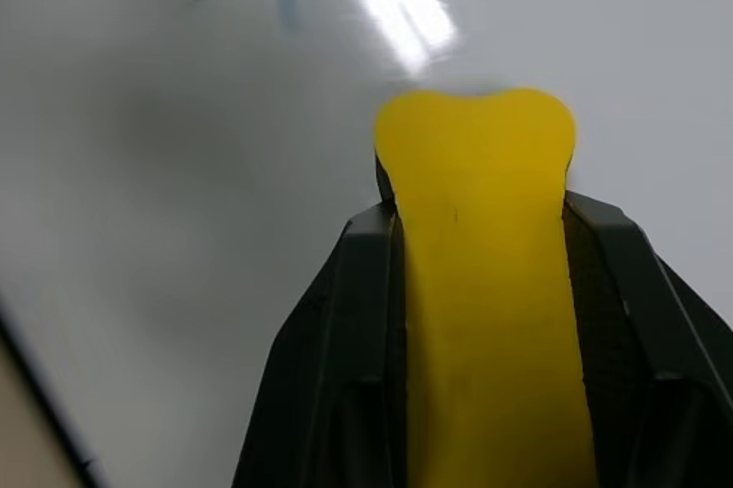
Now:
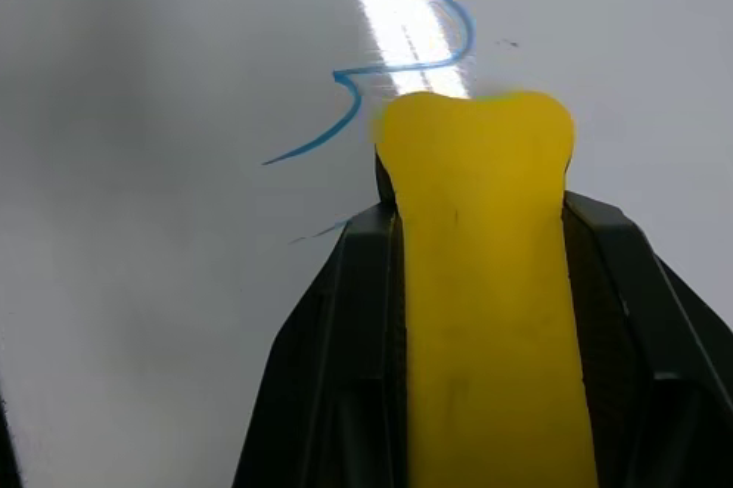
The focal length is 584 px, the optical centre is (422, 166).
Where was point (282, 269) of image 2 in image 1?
[161, 19]
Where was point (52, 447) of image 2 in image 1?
out of view
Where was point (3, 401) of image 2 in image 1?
out of view
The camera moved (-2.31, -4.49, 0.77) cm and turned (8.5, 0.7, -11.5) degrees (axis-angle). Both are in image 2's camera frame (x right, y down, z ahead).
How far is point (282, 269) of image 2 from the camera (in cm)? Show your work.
Same point in image 1: (161, 19)
Lens distortion: small
With the camera's turn undone = (161, 19) rotated by (-8.5, -0.7, 11.5) degrees = (186, 59)
Disparity in y = 59 - 269 = -210 px
Pixels from centre = 59 - 166 = -107 px
Depth = (focal length × move down - pixels from centre × move ahead) / disparity = (584 × (-4.49) - (-107) × 0.77) / (-210) = (-2622.16 - (-82.39)) / (-210) = -2539.77 / (-210) = 12.1 cm
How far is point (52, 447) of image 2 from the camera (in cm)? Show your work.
Same point in image 1: out of view, so can't triangulate
Depth by eye ≈ 11.2 cm
